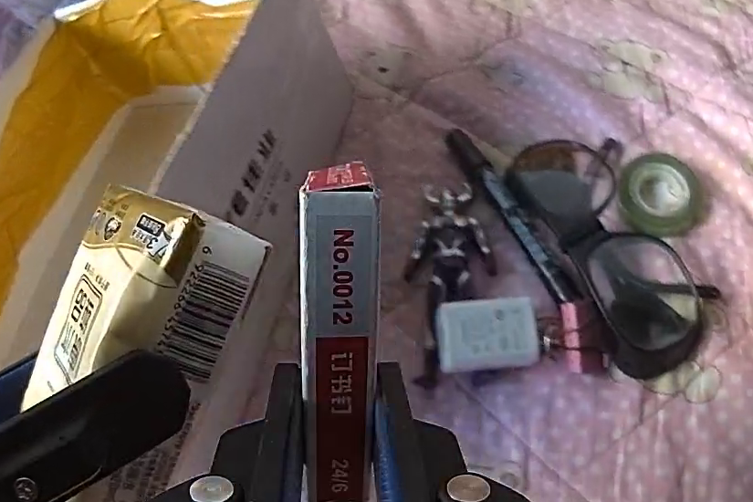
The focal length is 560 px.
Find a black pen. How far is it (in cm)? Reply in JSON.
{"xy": [509, 214], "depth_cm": 28.6}
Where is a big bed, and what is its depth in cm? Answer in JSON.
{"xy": [747, 14], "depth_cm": 30.6}
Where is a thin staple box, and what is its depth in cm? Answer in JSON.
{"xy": [339, 332], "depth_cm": 10.4}
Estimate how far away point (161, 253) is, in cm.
11.6
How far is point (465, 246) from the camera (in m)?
0.289
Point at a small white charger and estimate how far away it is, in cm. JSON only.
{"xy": [487, 332], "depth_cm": 24.1}
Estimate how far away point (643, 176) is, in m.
0.271
